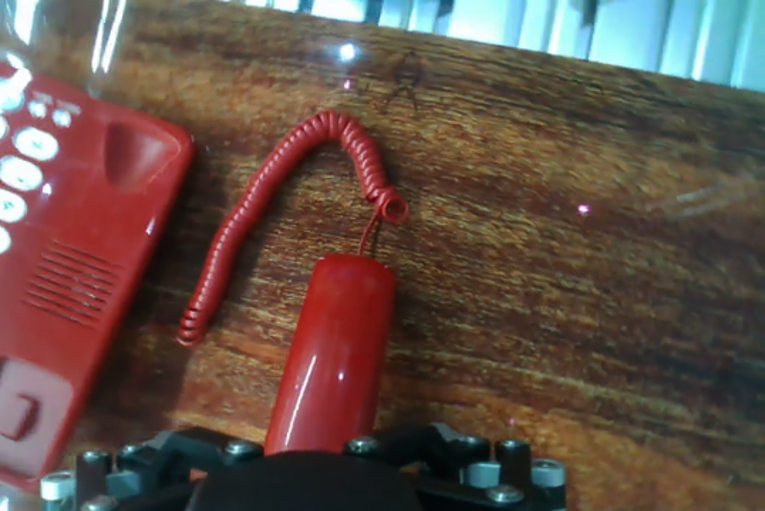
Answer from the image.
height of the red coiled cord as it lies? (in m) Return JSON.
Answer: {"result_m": 0.016}
